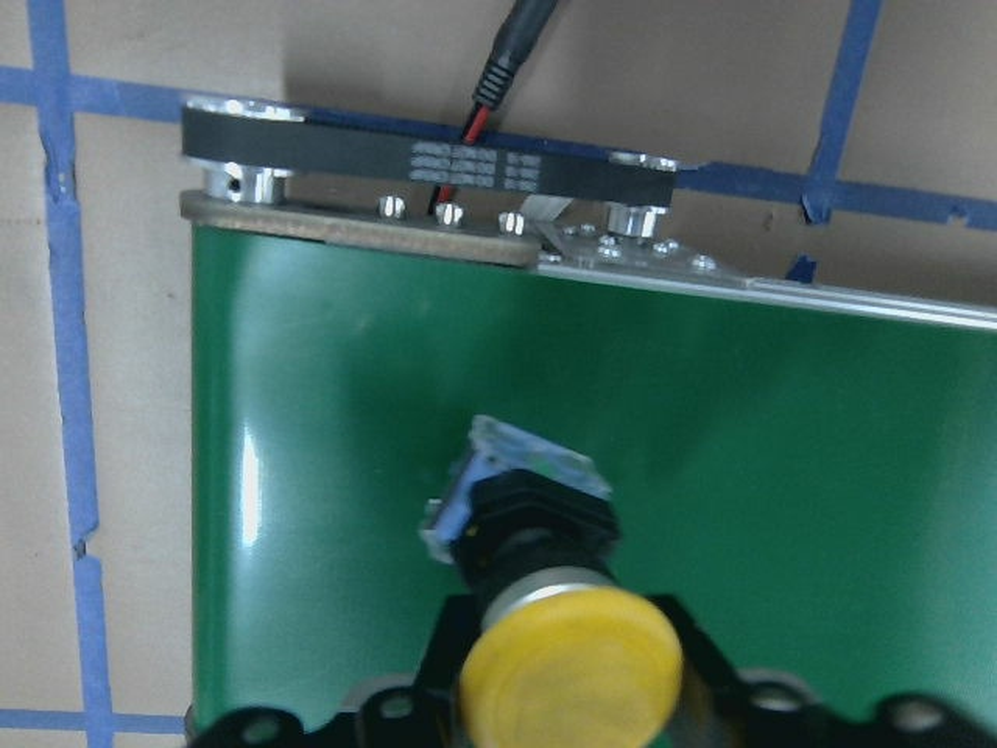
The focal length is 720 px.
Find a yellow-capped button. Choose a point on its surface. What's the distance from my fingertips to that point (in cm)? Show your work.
Where the fingertips would meet: at (558, 636), depth: about 16.0 cm
Yellow-capped button: at (580, 669), depth: about 12.7 cm
Forward = object depth - fingertip depth = 12.7 - 16.0 = -3.3 cm
Right of the fingertips: about 0.1 cm
Down from the fingertips: about -0.6 cm
Distance = sqrt(forward^2 + right^2 + down^2) = sqrt((-3.3)^2 + 0.1^2 + (-0.6)^2) = 3.4 cm
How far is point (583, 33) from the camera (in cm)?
21.7
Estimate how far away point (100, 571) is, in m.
0.266
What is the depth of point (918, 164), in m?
0.242
